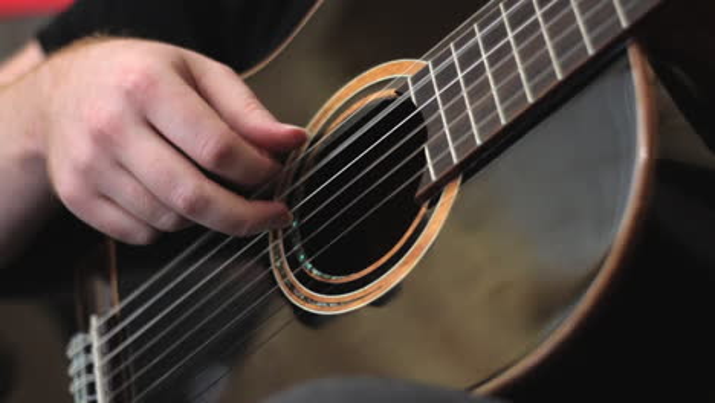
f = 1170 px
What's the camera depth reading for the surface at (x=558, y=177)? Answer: Roughly 557 mm
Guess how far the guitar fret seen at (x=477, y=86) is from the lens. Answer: Roughly 592 mm
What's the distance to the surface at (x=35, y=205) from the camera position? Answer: Roughly 800 mm
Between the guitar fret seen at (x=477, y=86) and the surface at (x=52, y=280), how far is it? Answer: Roughly 366 mm
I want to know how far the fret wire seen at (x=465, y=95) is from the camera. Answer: Roughly 598 mm
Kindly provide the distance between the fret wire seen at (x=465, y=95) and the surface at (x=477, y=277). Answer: Roughly 94 mm
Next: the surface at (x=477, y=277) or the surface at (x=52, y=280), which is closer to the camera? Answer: The surface at (x=477, y=277)
